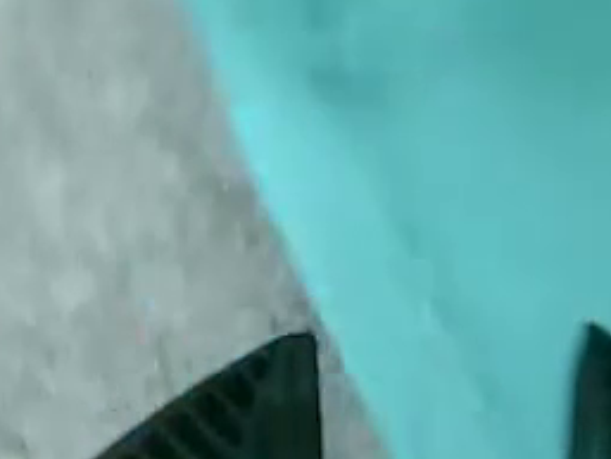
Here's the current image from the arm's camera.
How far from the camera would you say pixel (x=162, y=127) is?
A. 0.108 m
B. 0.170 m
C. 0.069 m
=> B. 0.170 m
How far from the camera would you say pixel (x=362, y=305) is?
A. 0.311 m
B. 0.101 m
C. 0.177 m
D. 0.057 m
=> C. 0.177 m
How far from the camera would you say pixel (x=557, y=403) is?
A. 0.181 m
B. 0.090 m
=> A. 0.181 m
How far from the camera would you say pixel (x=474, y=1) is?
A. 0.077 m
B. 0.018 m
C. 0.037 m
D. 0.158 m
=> D. 0.158 m
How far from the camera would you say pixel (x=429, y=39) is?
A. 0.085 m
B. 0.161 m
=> B. 0.161 m
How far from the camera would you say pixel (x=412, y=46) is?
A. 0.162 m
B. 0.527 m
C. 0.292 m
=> A. 0.162 m
